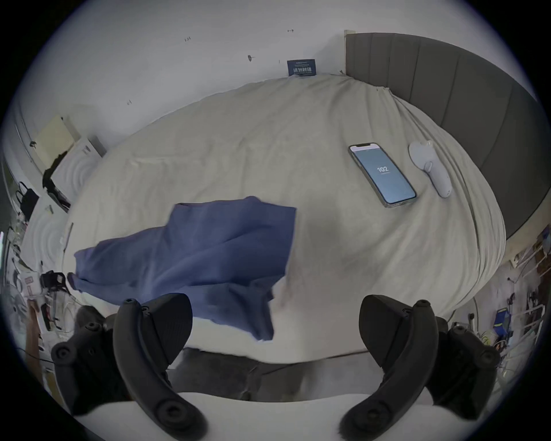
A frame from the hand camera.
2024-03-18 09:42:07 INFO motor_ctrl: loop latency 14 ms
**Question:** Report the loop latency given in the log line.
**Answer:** 14 ms

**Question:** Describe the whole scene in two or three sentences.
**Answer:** A wide-angle view looks over a bed with a pale, wrinkled sheet and a grey padded headboard at the upper right. A crumpled blue garment or cloth lies on the left, while a phone and a white handheld object lie on the right. Two dark gripper parts show at the bottom, and there is clutter on the floor at both sides.

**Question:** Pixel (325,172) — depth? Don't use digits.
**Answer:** Twenty-five centimetres

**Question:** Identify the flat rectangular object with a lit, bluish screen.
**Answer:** It is a smartphone.

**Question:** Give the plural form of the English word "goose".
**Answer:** Geese

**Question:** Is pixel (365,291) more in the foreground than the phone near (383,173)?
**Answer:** Yes

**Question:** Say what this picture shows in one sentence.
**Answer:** The picture shows a bed seen from above a robot's dark grippers, with a few everyday items lying on its light sheet.

